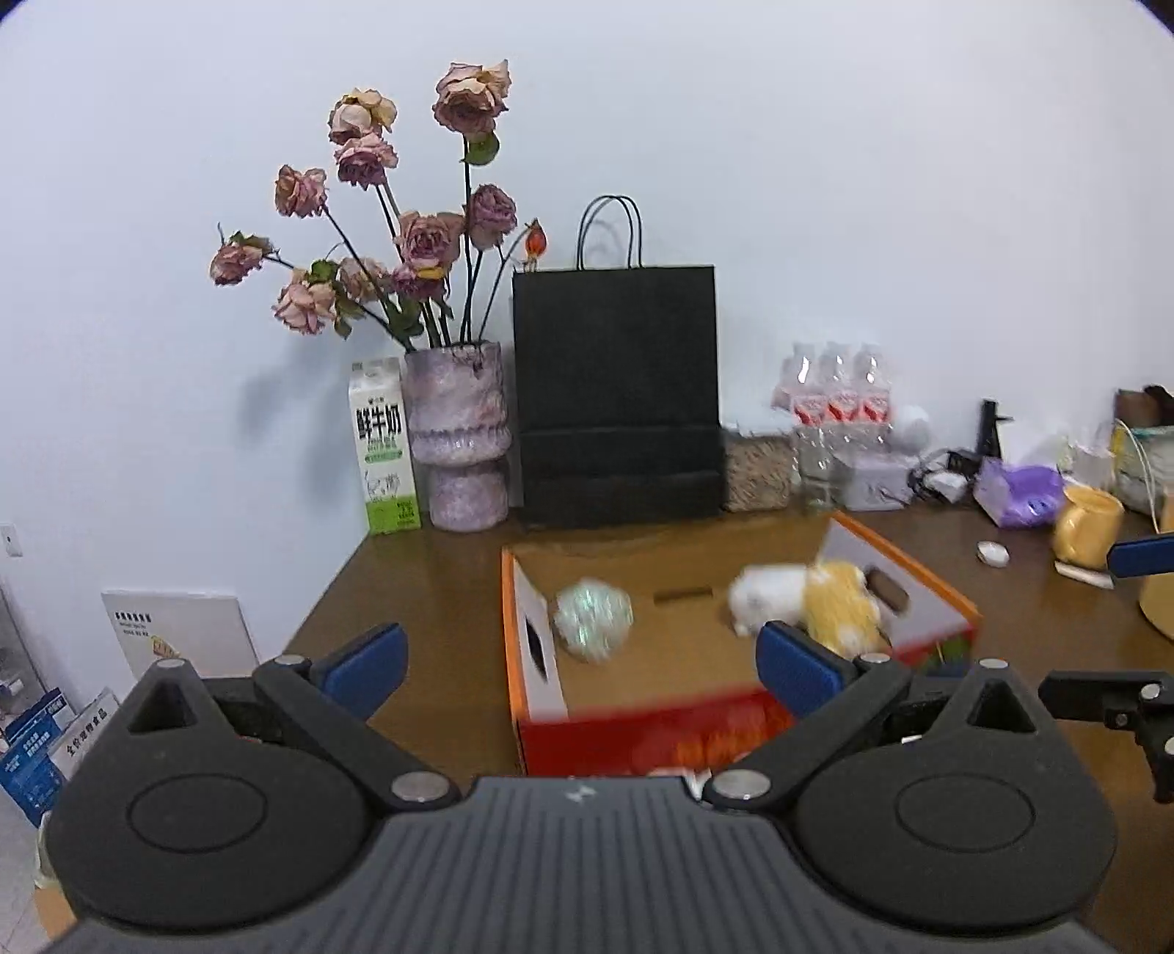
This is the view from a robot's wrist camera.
Give me the width of the flower vase, please. (Unit: centimetres) Answer: 13.2 centimetres wide.
Is the flower vase nearer to the camera than the red cardboard box, or the other way round? Answer: It's the red cardboard box.
